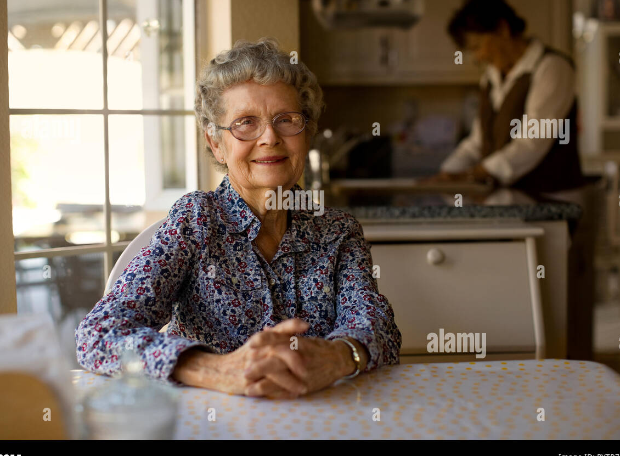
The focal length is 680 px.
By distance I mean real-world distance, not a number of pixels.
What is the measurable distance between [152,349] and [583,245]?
2552 mm

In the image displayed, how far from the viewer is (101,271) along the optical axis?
223 cm

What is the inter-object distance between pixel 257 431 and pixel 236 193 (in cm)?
68

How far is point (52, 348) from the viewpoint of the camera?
0.55 m

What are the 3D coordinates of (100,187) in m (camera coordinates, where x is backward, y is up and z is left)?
(-2.23, 0.13, 0.69)

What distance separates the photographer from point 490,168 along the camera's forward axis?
10.3 feet

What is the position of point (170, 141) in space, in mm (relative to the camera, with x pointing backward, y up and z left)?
(-2409, 309, 498)

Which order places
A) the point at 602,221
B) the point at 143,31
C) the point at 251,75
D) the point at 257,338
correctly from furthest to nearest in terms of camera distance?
the point at 602,221, the point at 143,31, the point at 251,75, the point at 257,338

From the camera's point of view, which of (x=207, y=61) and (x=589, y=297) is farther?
(x=589, y=297)

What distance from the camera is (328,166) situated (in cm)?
331

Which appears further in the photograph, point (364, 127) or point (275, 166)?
point (364, 127)

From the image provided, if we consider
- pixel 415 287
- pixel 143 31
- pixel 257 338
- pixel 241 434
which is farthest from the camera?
pixel 143 31

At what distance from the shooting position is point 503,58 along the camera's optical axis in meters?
3.40

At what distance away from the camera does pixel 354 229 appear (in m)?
1.46

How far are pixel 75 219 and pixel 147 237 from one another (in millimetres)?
827

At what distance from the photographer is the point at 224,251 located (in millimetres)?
1332

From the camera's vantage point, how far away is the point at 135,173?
7.61 feet

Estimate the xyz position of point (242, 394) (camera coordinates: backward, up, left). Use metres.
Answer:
(-0.95, -0.23, 0.09)

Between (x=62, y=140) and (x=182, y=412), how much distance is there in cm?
148

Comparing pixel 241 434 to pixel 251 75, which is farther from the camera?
pixel 251 75

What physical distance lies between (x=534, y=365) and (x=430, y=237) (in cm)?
90

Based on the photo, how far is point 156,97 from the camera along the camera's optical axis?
236 centimetres

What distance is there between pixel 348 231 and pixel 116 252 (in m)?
1.11
